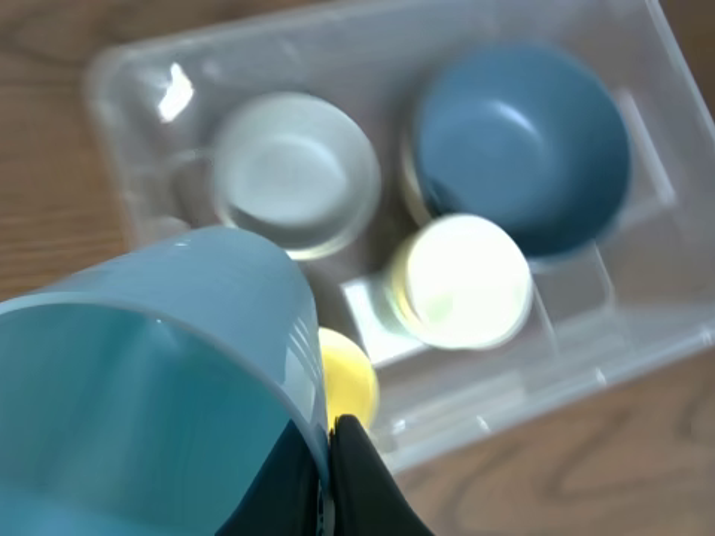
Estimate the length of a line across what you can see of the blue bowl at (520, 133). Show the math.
Physical size ~ 16.6 cm
Opposite edges: (424, 99), (626, 191)
Apparent size = sqrt((626 - 424)**2 + (191 - 99)**2) = 222 px
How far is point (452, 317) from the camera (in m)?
0.290
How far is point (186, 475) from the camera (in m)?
0.140
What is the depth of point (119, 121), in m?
0.280
